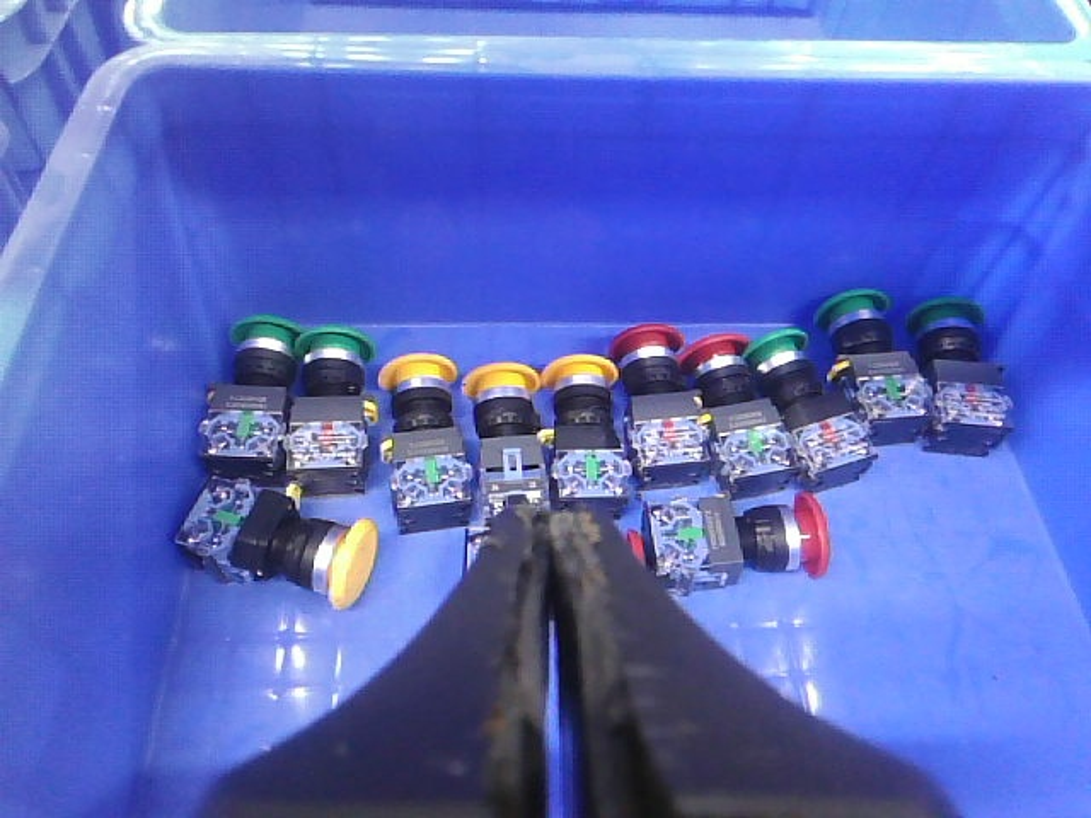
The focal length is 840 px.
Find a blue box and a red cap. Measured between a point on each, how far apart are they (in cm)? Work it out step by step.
Blue box: pixel (467, 208), depth ≈ 38.1 cm
Red cap: pixel (638, 336), depth ≈ 41.4 cm
Difference across the image ≈ 9.9 cm
Depth difference = 41.4 − 38.1 = 3.3 cm
Distance = √(difference across the image² + depth difference²) = √(9.9² + 3.3²) = 10.4 cm
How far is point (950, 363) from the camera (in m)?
0.420
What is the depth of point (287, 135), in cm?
34.4
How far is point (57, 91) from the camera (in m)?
0.369
